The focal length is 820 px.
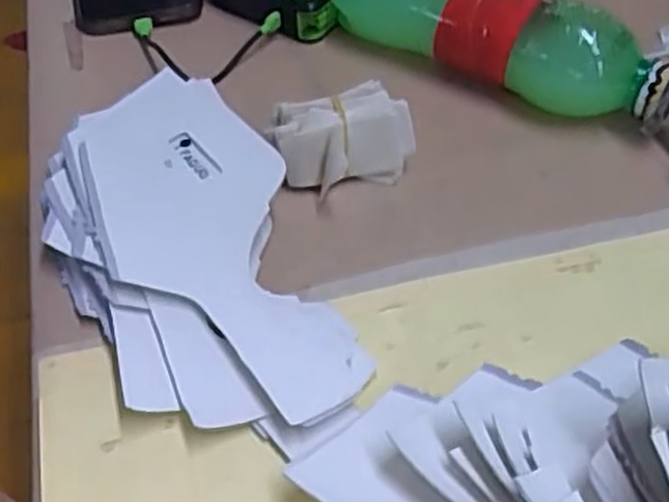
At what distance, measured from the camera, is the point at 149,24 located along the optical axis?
1.690 feet

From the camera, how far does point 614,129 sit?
1.466ft

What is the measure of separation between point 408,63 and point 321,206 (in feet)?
0.420

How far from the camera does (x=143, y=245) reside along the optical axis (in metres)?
0.375

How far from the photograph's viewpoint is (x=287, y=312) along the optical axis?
1.205 ft

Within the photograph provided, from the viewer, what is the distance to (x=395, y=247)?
0.406m

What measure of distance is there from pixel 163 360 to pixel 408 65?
247 mm

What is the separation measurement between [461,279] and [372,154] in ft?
0.268

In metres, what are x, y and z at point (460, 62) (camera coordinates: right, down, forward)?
(0.074, -0.112, 0.484)

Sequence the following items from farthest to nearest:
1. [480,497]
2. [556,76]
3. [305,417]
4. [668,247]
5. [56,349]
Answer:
[556,76] → [668,247] → [56,349] → [305,417] → [480,497]

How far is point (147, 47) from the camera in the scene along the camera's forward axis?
50.8cm

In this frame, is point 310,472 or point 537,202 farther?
point 537,202

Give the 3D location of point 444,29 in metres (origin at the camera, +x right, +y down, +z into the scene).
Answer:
(0.063, -0.127, 0.470)

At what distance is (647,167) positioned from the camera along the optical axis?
433mm

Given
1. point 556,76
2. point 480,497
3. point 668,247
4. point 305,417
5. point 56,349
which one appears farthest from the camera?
point 556,76

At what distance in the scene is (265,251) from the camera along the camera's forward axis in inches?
15.71

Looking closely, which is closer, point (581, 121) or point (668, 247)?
point (668, 247)

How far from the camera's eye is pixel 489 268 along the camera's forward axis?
394 millimetres

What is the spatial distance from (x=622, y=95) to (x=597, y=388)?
0.185m

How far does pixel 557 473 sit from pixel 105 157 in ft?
0.850

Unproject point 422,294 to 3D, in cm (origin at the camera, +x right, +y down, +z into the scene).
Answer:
(4.2, 2.0, 38.7)

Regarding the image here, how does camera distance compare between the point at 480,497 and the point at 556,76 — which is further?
the point at 556,76

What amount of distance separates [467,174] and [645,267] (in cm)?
10.0
